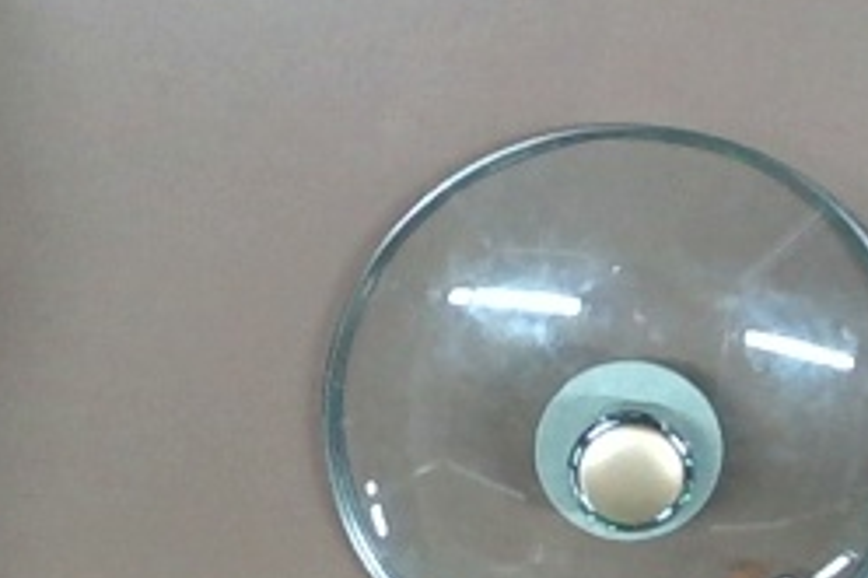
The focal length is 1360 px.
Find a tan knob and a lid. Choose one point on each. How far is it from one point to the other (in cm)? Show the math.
Tan knob: pixel (635, 467), depth ≈ 48.5 cm
Lid: pixel (635, 387), depth ≈ 50.4 cm
Gap in the image plane ≈ 2.8 cm
Depth gap = 50.4 − 48.5 = 1.9 cm
Straight-line distance = √(gap in the image plane² + depth gap²) = √(2.8² + 1.9²) = 3.4 cm
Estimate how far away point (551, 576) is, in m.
0.559
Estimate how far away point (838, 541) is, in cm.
55.1
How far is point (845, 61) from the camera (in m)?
0.515
